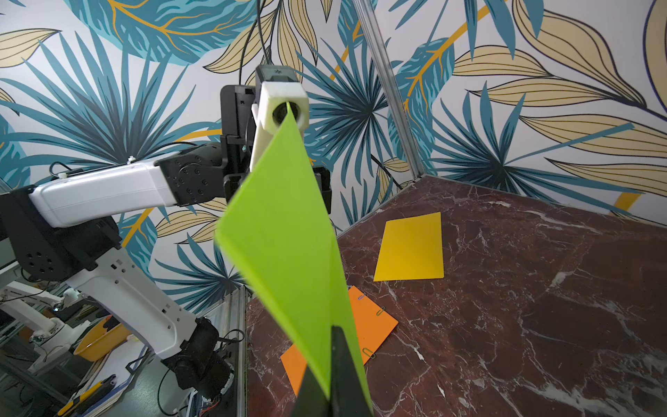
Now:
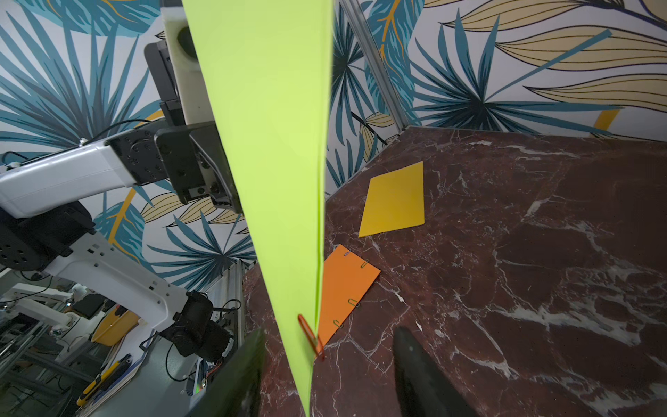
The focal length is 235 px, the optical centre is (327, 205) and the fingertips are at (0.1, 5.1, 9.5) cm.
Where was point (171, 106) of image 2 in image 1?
[230, 141]
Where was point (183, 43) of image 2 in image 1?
[277, 113]
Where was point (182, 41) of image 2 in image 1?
[276, 112]
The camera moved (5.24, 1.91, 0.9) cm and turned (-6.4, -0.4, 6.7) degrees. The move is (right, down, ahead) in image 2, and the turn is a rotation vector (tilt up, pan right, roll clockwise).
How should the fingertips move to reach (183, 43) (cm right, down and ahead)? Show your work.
Match in image 1: (277, 113)
Lens distortion: small
With the camera's turn undone = (277, 113) rotated by (6.4, 0.4, -6.7) degrees = (264, 88)
Disparity in x = 264 - 183 = 81 px
Pixels from centre = 264 - 327 = -63 px
Depth = (focal length * move right - pixels from centre * move ahead) / disparity = (235 * 5.24 - (-63) * 0.9) / 81 = (1231.4 - (-56.7)) / 81 = 1288.1 / 81 = 15.9 cm
Right of the camera ≈ -9.8 cm
Down from the camera ≈ -10.3 cm
Offset = (right, down, depth) - fingertips = (-9.8, -10.3, 15.9) - (0.1, 5.1, 9.5) = (-9.9, -15.4, 6.4) cm
Between the fingers? no
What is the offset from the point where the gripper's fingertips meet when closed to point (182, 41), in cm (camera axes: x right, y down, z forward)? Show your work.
Match in image 1: (276, 112)
Lens distortion: small
With the camera's turn undone = (276, 112) rotated by (6.4, 0.4, -6.7) degrees = (263, 87)
Disparity in x = 263 - 182 = 81 px
Pixels from centre = 263 - 327 = -64 px
Depth = (focal length * move right - pixels from centre * move ahead) / disparity = (235 * 5.24 - (-64) * 0.9) / 81 = (1231.4 - (-57.6)) / 81 = 1289 / 81 = 15.9 cm
Right of the camera ≈ -9.9 cm
Down from the camera ≈ -10.4 cm
Offset = (right, down, depth) - fingertips = (-9.9, -10.4, 15.9) - (0.1, 5.1, 9.5) = (-10.0, -15.5, 6.4) cm
Between the fingers? no
